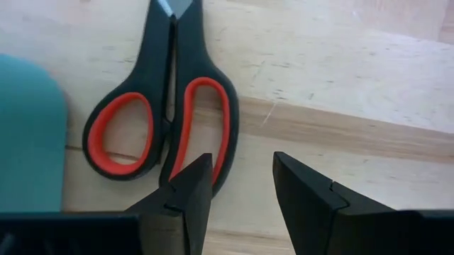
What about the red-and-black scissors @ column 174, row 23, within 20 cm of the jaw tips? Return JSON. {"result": true}
